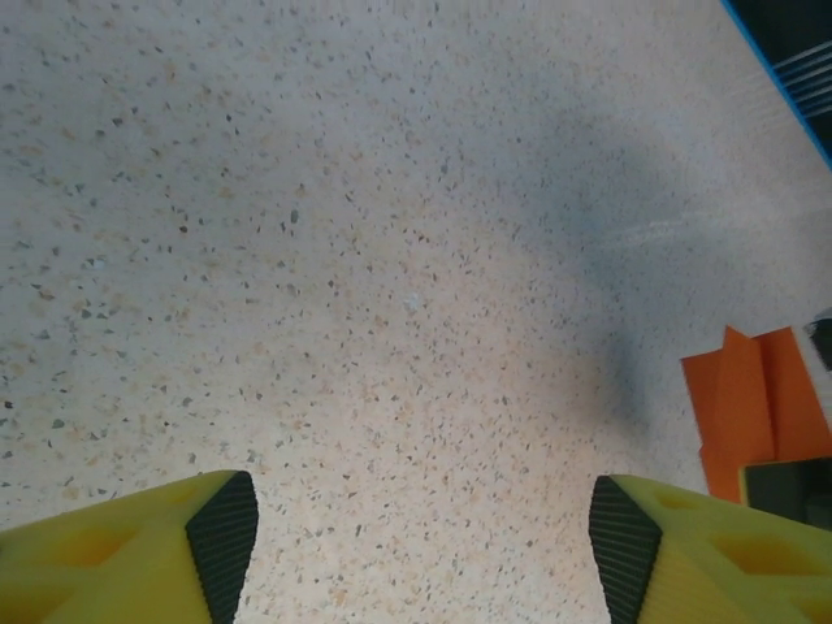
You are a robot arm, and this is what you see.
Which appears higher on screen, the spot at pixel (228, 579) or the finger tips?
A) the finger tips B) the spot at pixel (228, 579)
A)

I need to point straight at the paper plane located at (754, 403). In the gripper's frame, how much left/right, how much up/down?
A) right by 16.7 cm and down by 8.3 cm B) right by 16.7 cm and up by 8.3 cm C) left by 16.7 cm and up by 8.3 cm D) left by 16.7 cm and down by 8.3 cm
A)

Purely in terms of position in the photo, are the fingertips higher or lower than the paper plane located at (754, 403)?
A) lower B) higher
A)

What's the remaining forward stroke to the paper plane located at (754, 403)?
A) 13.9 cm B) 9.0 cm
A)

